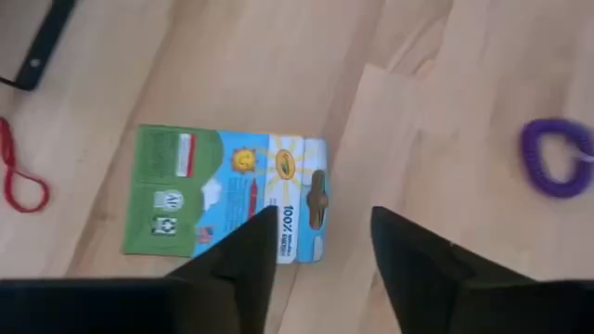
the green-white box located at (227, 193) left or right of hand	Left.
gripper advance needed to reach the green-white box located at (227, 193)	0.05 m.
